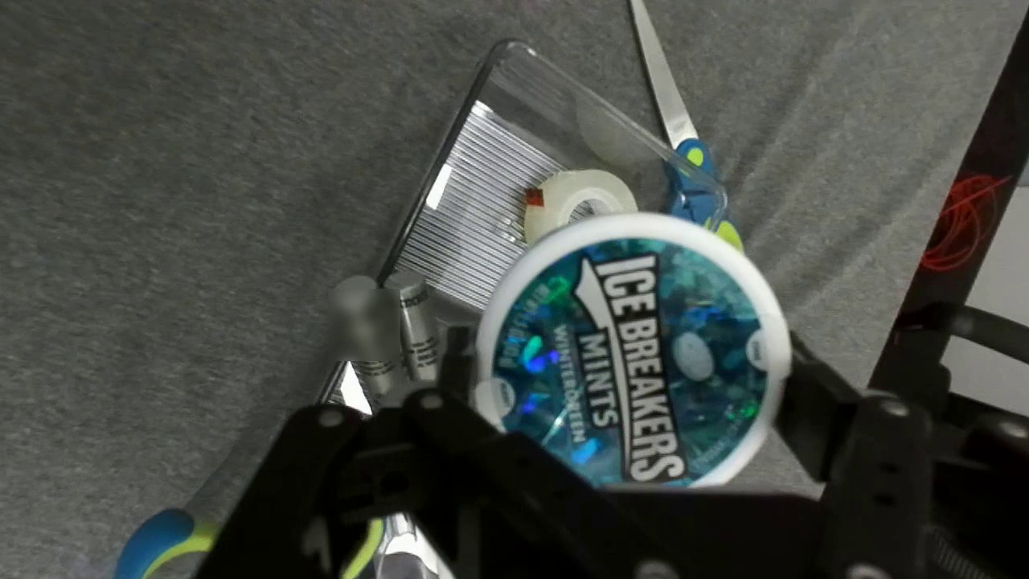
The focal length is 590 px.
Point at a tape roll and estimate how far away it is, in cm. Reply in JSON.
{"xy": [563, 197], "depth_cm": 26.8}
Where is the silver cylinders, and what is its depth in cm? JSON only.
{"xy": [416, 322], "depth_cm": 19.9}
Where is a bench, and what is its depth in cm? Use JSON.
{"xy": [202, 201], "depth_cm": 23.4}
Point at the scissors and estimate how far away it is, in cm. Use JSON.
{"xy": [678, 121], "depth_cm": 31.3}
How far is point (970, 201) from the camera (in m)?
1.472
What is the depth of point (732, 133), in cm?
33.5
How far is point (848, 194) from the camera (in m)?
0.382
